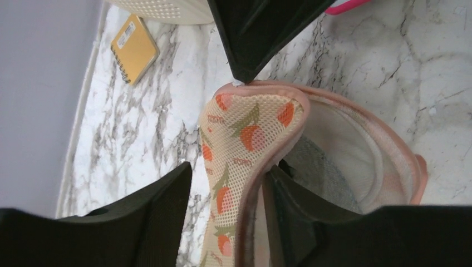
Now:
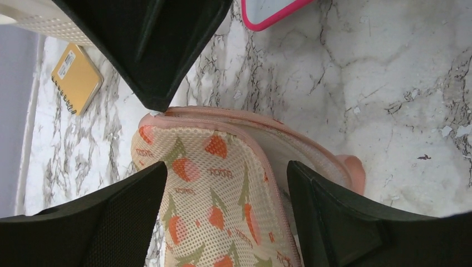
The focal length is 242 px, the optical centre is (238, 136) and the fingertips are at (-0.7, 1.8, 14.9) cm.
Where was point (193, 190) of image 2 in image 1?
[252, 162]
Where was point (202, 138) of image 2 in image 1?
[279, 104]
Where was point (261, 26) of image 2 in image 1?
[338, 10]
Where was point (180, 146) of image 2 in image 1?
[255, 112]
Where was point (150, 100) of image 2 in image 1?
[240, 71]
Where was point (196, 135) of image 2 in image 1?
[274, 101]
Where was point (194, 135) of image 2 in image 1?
[273, 101]
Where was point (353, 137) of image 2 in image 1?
[423, 140]
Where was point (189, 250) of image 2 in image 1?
[229, 222]
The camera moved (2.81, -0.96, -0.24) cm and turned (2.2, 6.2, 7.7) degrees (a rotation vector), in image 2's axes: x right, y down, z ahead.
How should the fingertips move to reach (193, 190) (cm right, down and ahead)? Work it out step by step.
In image 1: (252, 162)
Lens distortion: small
Corrected for the turn = (252, 162) rotated by (-2.2, -6.2, -7.7) degrees = (230, 171)
Disparity in x = 230 - 193 = 37 px
Pixels from centre = 230 - 238 = -8 px
Depth = (focal length × move right - pixels from centre × move ahead) / disparity = (242 × 2.81 - (-8) × (-0.24)) / 37 = (680.02 - 1.92) / 37 = 678.1 / 37 = 18.3 cm
Right of the camera = (x - centre x) × depth / focal length = (193 - 238) × 18.3 / 242 = -3.4 cm
Down from the camera = (y - centre y) × depth / focal length = (190 - 136) × 18.3 / 242 = 4.1 cm
Offset = (right, down, depth) - fingertips = (-3.4, 4.1, 18.3) - (-0.7, 1.8, 14.9) = (-2.7, 2.3, 3.4) cm
Would closing now pinch that exact spot? no
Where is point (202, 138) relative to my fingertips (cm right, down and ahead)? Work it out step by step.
In image 1: (279, 104)
Lens distortion: small
Corrected for the turn = (279, 104) rotated by (-2.2, -6.2, -7.7) degrees = (248, 110)
Disparity in x = 248 - 202 = 46 px
Pixels from centre = 248 - 238 = 10 px
Depth = (focal length × move right - pixels from centre × move ahead) / disparity = (242 × 2.81 - 10 × (-0.24)) / 46 = (680.02 - (-2.4)) / 46 = 682.42 / 46 = 14.8 cm
Right of the camera = (x - centre x) × depth / focal length = (202 - 238) × 14.8 / 242 = -2.2 cm
Down from the camera = (y - centre y) × depth / focal length = (138 - 136) × 14.8 / 242 = 0.1 cm
Offset = (right, down, depth) - fingertips = (-2.2, 0.1, 14.8) - (-0.7, 1.8, 14.9) = (-1.5, -1.7, -0.1) cm
Would closing now pinch that exact spot? maybe
